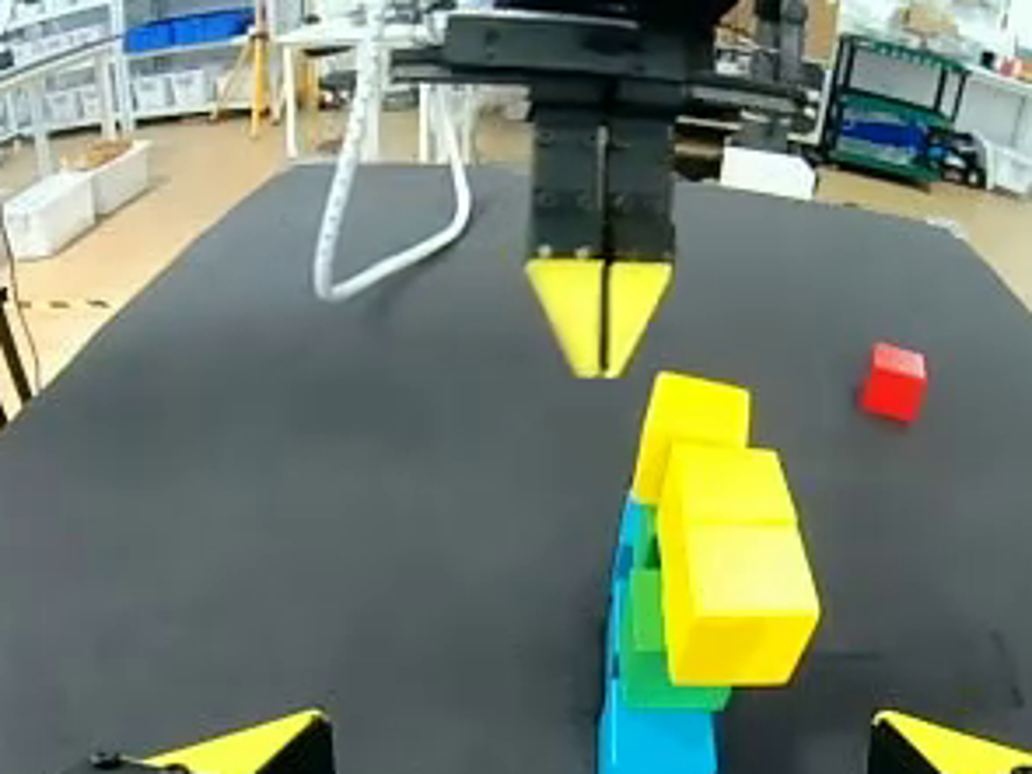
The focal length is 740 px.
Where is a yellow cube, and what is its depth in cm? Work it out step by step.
Location: (732, 579)
Edge pixels: (739, 527), (739, 684)
Apparent span = 684 − 527 = 157 px
Physical span ≈ 3.8 cm
Depth = focal length × physical span ÷ apparent span = 740 × 3.8 ÷ 157 = 17.9 cm
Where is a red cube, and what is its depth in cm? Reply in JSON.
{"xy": [897, 369], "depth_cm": 37.6}
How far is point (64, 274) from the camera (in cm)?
207.5
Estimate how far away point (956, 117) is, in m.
3.88
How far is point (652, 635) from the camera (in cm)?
18.9
